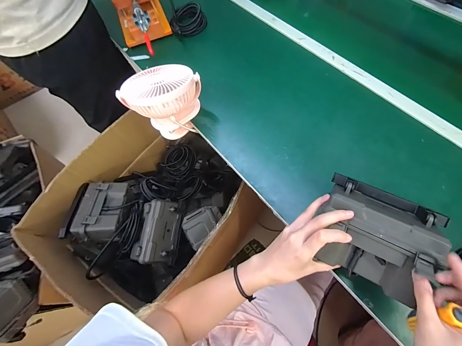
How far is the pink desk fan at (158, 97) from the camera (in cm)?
55.7
